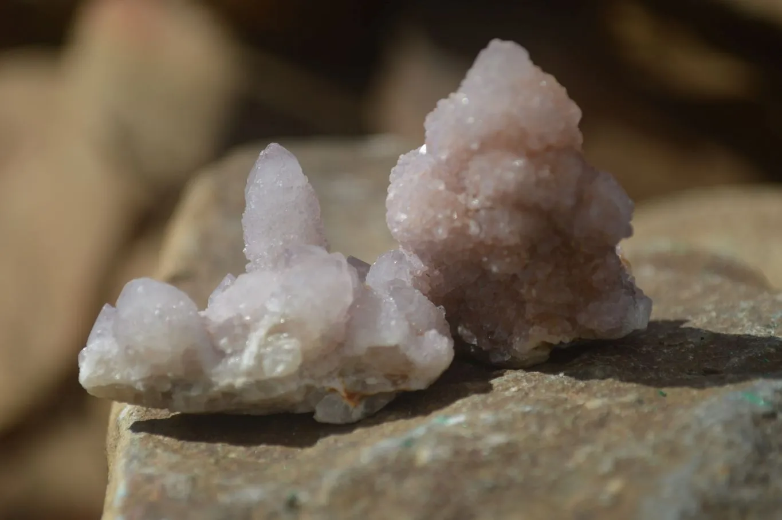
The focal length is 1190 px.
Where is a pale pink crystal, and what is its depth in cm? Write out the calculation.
Location: (515, 216)
Opposite edges: (468, 73), (557, 342)
Span in the image = √((557 - 468)² + (342 - 73)²) = 283 px
Actual span ≈ 3.5 cm
Distance = focal length · actual span / span in the image = 1190 · 3.5 / 283 = 14.7 cm
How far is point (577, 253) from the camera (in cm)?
14.9
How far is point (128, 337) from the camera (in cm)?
14.0
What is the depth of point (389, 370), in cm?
14.4
